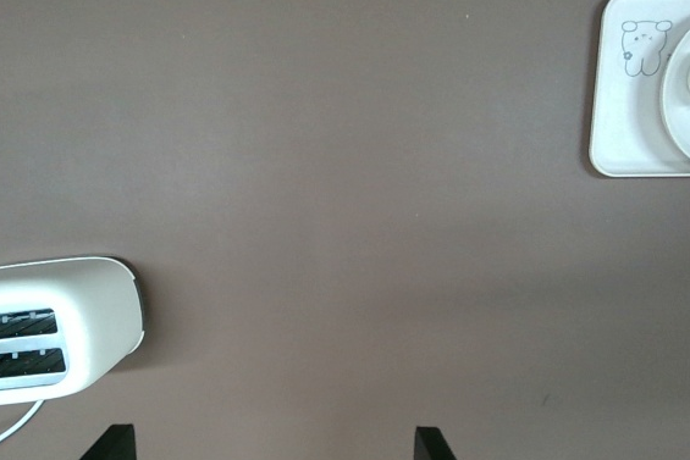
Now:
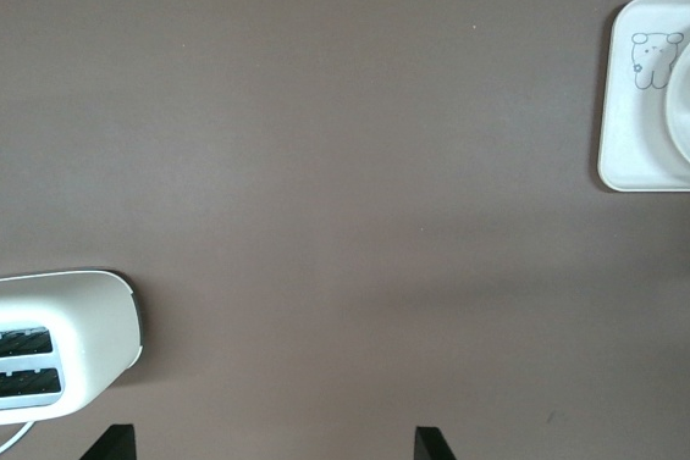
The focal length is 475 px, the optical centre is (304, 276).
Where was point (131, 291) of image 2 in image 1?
[133, 277]
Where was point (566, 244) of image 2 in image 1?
[558, 229]
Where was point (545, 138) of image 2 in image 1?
[537, 125]
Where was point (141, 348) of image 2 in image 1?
[143, 333]
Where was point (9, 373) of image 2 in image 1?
[15, 355]
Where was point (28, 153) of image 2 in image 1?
[33, 142]
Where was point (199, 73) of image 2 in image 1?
[199, 64]
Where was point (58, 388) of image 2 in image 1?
[63, 368]
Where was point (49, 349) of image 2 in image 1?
[54, 330]
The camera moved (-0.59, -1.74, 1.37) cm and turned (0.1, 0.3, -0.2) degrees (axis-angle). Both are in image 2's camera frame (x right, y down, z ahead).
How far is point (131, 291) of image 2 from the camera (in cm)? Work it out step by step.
In image 1: (133, 277)
Lens distortion: small
Corrected for the turn = (133, 277) rotated by (-0.1, -0.3, 0.2) degrees = (130, 277)
Shift in y = 277 - 291 = -14 px
Pixels from centre = 277 - 276 = 1 px
Depth = (focal length * move down - pixels from centre * move ahead) / shift = (475 * (-1.74) - 1 * 1.37) / (-14) = (-826.5 - 1.37) / (-14) = -827.87 / (-14) = 59.1 cm
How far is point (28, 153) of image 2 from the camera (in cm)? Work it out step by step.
In image 1: (33, 142)
Lens distortion: small
Corrected for the turn = (33, 142) rotated by (-0.1, -0.3, 0.2) degrees = (30, 142)
Shift in y = 142 - 153 = -11 px
Pixels from centre = 142 - 276 = -134 px
Depth = (focal length * move down - pixels from centre * move ahead) / shift = (475 * (-1.74) - (-134) * 1.37) / (-11) = (-826.5 - (-183.58)) / (-11) = -642.92 / (-11) = 58.4 cm
